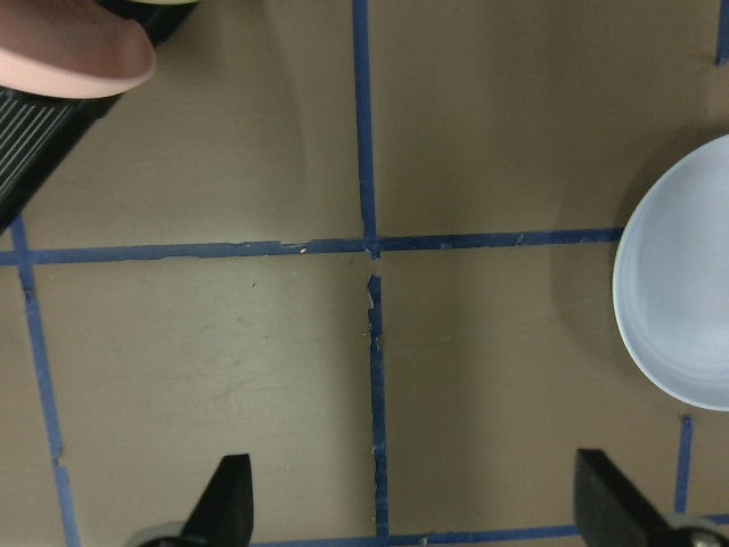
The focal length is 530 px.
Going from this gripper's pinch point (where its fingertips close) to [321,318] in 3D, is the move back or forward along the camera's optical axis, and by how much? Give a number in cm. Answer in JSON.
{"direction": "forward", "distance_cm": 22.4}

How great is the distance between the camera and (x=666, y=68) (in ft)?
1.183

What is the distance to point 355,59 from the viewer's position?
0.350 meters

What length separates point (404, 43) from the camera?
0.350 meters

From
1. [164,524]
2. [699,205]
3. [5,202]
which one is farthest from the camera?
[164,524]

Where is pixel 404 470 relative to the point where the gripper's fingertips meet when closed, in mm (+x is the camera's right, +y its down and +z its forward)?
(17, 94, 251)

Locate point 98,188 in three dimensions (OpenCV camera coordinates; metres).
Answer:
(-0.183, -0.059, 0.358)

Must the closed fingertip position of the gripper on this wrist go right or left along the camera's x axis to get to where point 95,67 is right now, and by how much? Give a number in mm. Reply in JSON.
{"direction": "left", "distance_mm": 133}

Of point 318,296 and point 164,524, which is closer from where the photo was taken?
point 318,296

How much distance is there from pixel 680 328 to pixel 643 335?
1.38 inches

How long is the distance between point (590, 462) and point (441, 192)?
0.257 metres

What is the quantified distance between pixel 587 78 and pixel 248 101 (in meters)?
0.229

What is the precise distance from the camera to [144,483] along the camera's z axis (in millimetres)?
404

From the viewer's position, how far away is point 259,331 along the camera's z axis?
384mm

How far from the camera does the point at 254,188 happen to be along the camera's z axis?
1.194ft

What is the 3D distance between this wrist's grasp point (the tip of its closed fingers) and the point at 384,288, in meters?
0.227

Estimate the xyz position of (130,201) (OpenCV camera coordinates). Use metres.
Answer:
(-0.162, -0.051, 0.361)

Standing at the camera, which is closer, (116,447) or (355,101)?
(355,101)

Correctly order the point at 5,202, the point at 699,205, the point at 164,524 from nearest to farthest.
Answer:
1. the point at 5,202
2. the point at 699,205
3. the point at 164,524

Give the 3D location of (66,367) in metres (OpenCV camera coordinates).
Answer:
(-0.218, 0.067, 0.383)

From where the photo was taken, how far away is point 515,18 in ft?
1.148

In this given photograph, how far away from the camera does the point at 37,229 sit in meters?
0.362

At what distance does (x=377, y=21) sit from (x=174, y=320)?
249 mm

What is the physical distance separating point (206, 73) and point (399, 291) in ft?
0.645

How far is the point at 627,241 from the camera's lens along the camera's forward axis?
369mm

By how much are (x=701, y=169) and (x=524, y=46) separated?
0.496ft
